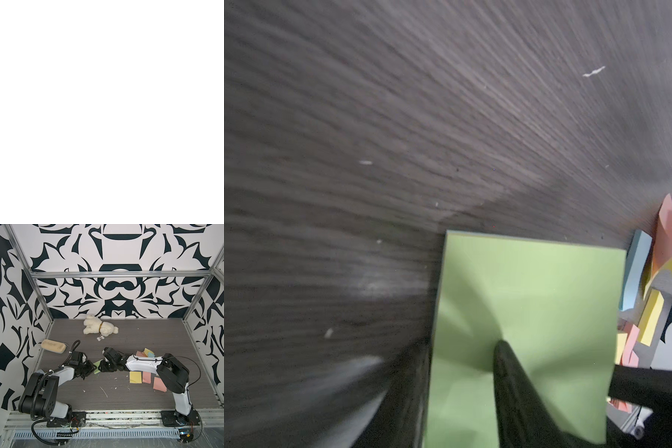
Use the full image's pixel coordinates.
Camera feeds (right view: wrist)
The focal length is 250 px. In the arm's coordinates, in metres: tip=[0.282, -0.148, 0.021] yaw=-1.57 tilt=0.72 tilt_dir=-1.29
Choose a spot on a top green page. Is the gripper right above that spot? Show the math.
Top green page: pixel (528, 303)
Going straight down, the gripper lands at: (455, 357)
Gap right in the image ≈ 0.024 m
Gap up in the image ≈ 0.019 m
Image right, in the arm's axes = (cos(yaw), sin(yaw)) = (cos(-1.57), sin(-1.57)) = (0.001, -1.000)
Image up, in the arm's axes = (-sin(yaw), cos(yaw)) = (1.000, 0.001)
Move = gap right × image right + gap up × image up = 0.024 × (0.001, -1.000) + 0.019 × (1.000, 0.001) = (0.019, -0.024) m
Target = tip + move = (0.282, -0.148) + (0.019, -0.024) = (0.301, -0.172) m
Length of the move = √(0.019² + (-0.024)²) = 0.031 m
Lined up (within 0.02 m)? 0.031 ≥ 0.02, so no
